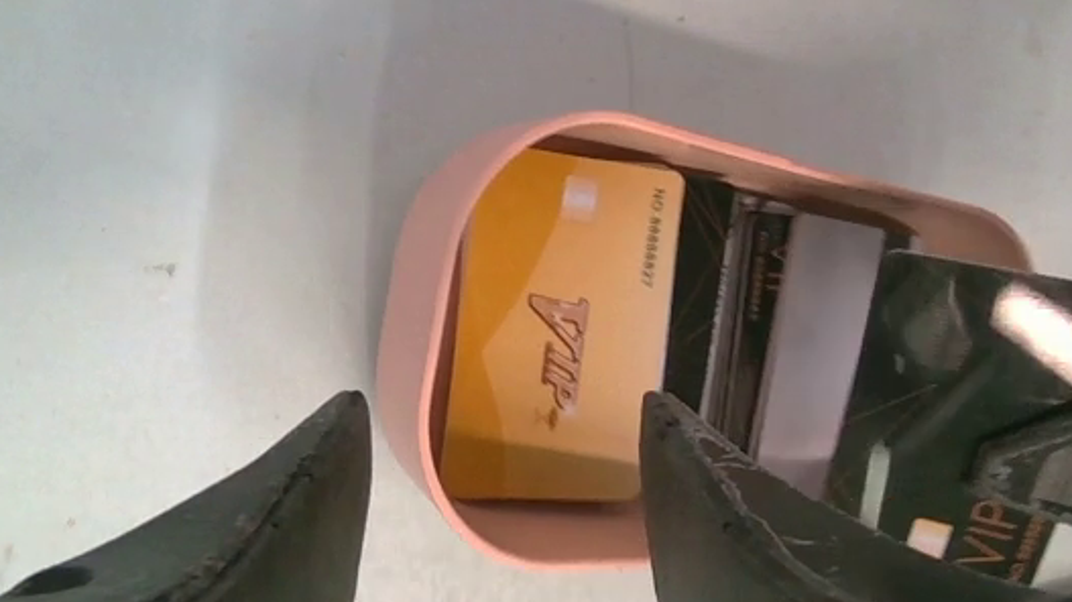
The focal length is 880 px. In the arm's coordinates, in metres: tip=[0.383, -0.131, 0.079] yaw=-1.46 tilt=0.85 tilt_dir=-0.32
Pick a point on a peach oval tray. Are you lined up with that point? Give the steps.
Peach oval tray: pixel (529, 533)
Where the gripper would land if it went straight down: (428, 373)
Offset right in the picture ≈ 0.025 m
Offset up in the picture ≈ -0.041 m
Picture right, in the arm's axes = (cos(yaw), sin(yaw)) = (cos(-1.46), sin(-1.46)) = (0.111, -0.994)
Picture up, in the arm's axes = (-sin(yaw), cos(yaw)) = (0.994, 0.111)
Move = offset right × picture right + offset up × picture up = 0.025 × (0.111, -0.994) + (-0.041) × (0.994, 0.111) = (-0.038, -0.029) m
Goal = tip + move = (0.383, -0.131) + (-0.038, -0.029) = (0.345, -0.160) m
Length of the move = √((-0.038)² + (-0.029)²) = 0.048 m
Lined up (within 0.02 m)? 0.048 ≥ 0.02, so no
